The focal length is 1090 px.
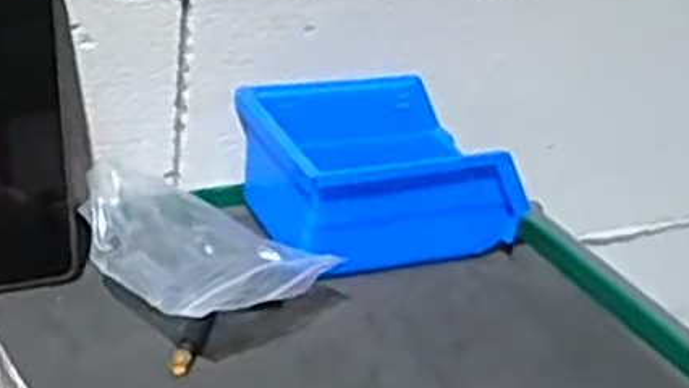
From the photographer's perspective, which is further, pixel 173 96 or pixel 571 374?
pixel 173 96

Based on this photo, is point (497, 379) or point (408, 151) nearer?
point (497, 379)

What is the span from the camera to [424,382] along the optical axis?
1.700 feet

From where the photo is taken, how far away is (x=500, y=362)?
0.539m

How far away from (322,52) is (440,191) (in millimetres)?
660

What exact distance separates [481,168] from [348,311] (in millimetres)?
106

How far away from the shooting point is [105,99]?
57.9 cm

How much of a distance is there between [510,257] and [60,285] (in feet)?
0.828

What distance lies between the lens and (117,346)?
1.662 ft

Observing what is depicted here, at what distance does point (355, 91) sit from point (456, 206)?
0.095 metres

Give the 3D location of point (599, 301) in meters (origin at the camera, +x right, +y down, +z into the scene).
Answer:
(0.134, 0.057, 0.589)

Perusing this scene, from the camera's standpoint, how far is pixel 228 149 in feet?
2.074

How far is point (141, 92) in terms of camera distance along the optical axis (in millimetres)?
589

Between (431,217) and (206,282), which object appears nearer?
(206,282)

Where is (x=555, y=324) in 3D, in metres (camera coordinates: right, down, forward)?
(0.108, 0.067, 0.572)

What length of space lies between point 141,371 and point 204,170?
0.159 m

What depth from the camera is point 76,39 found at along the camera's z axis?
0.555m

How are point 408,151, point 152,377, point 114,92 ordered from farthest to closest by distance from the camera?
point 408,151, point 114,92, point 152,377

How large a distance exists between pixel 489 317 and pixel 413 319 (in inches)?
1.62

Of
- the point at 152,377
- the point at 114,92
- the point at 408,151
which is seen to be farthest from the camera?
the point at 408,151

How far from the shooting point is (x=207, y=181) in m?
0.623

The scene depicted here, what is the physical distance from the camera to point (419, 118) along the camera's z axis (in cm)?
66.2

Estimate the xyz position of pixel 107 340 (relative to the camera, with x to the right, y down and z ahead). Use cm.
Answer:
(-11.2, 7.0, 50.9)
